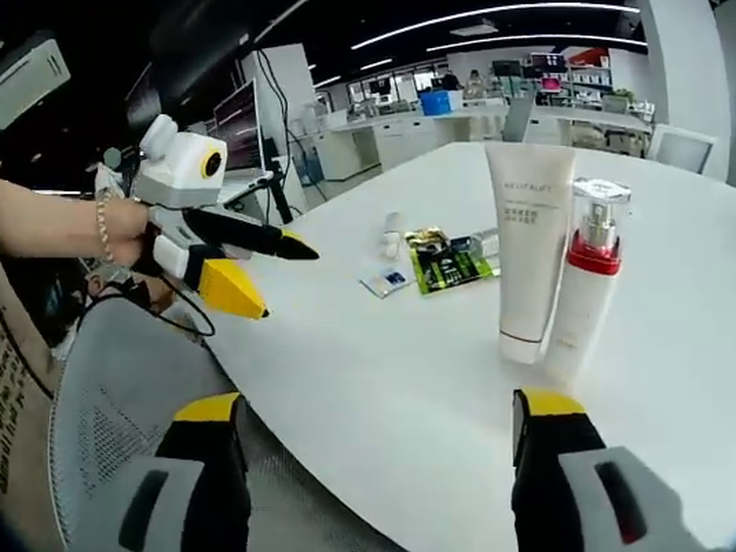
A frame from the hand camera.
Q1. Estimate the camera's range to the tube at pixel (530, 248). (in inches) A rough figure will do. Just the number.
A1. 7

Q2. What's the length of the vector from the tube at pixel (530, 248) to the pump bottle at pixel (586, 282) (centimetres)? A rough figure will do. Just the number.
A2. 5

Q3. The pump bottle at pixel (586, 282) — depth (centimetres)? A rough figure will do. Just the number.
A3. 14

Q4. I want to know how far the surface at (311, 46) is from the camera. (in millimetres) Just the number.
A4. 4000

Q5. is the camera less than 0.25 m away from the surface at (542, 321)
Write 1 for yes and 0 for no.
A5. 1

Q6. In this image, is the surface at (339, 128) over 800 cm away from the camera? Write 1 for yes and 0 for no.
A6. 0

